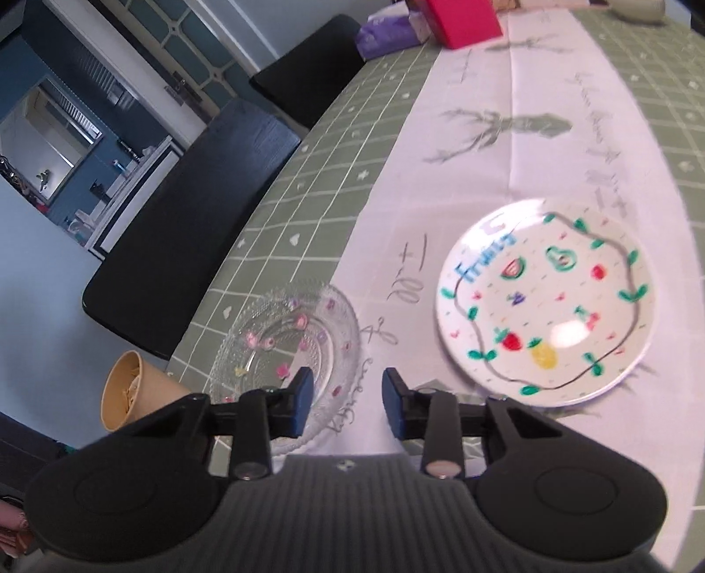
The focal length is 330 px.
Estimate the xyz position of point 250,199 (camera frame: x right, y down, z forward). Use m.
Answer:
(-0.150, -0.150, 0.478)

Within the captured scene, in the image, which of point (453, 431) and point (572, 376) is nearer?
point (453, 431)

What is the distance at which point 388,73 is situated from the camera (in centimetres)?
51.8

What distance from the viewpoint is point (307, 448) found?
0.696 feet

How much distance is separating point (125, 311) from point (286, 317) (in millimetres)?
222

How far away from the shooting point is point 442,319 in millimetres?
199

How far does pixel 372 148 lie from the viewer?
38.0cm

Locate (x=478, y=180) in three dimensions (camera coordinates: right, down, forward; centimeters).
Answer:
(11.5, -10.2, 26.3)

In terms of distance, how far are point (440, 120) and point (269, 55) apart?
1.001 metres

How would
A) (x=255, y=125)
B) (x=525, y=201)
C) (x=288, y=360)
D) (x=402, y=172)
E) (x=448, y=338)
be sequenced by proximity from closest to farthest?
1. (x=448, y=338)
2. (x=525, y=201)
3. (x=288, y=360)
4. (x=402, y=172)
5. (x=255, y=125)

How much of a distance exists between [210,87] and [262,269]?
1.613 meters

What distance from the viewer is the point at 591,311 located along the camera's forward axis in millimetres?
157

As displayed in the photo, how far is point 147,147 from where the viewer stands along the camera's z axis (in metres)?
1.668

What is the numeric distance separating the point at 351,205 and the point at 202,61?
1545 mm

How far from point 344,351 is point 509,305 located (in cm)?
12.0

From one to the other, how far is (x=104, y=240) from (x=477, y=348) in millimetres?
1752

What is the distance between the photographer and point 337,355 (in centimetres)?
24.2

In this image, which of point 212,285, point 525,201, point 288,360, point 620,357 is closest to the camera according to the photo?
point 620,357

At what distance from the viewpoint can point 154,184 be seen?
4.945 ft

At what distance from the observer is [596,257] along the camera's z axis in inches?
6.66

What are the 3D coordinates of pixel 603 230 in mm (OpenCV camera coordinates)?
(172, -44, 170)

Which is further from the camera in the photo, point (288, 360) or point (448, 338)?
point (288, 360)

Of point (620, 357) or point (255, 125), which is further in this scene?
point (255, 125)
